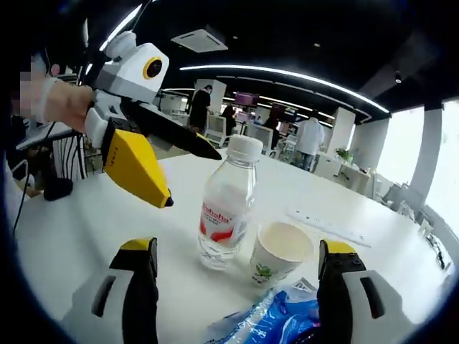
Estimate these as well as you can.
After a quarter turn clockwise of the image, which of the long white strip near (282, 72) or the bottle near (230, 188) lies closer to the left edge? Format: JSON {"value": "the bottle"}
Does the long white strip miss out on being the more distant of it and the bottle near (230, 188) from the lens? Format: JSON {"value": "no"}
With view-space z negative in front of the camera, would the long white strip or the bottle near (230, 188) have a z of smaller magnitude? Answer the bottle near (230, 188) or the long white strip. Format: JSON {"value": "the bottle"}
